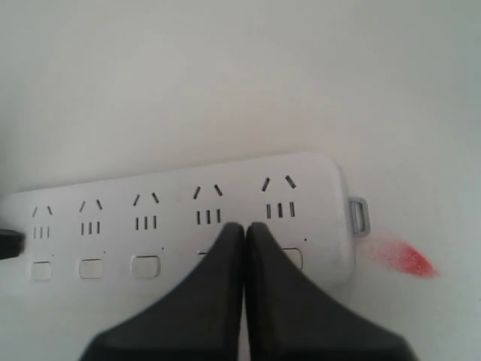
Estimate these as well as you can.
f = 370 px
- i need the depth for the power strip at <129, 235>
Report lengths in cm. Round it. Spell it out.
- Twenty-three centimetres
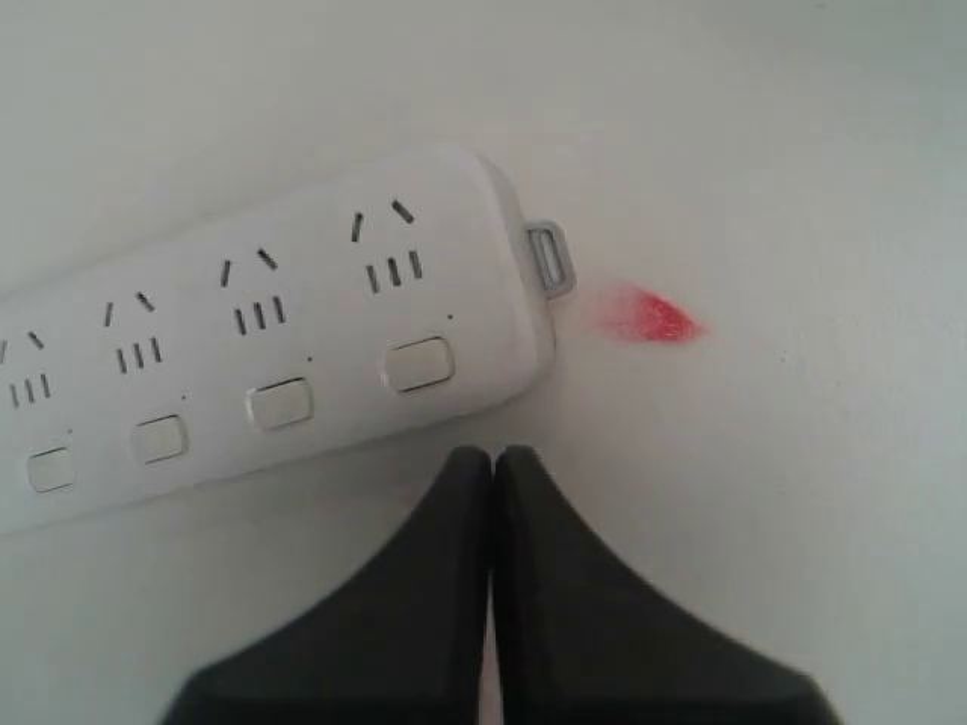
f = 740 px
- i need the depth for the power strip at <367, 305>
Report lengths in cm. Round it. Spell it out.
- Twenty centimetres
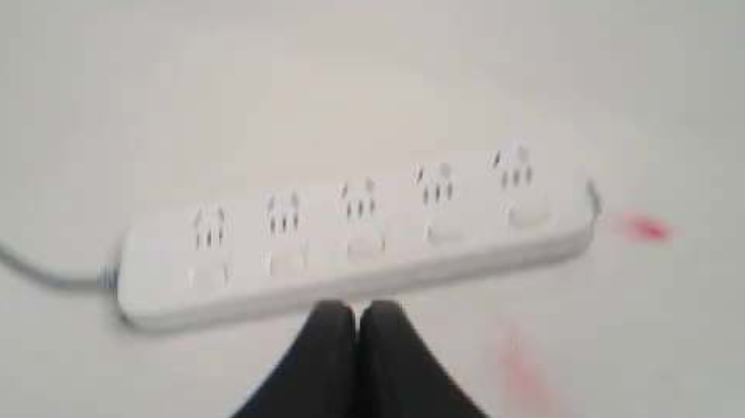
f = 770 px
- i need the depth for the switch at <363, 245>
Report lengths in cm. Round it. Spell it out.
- Thirty-nine centimetres
